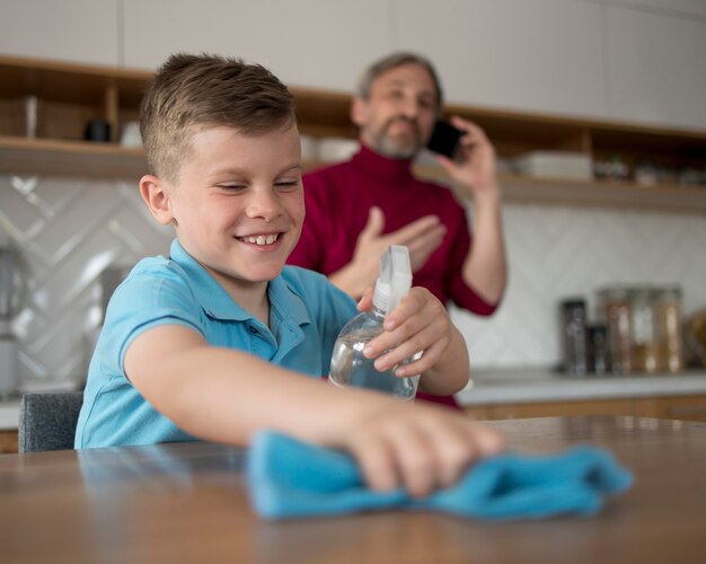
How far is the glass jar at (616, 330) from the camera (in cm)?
311.7
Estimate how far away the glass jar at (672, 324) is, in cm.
319.9
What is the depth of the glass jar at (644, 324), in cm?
317.0
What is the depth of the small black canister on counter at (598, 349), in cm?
305.1
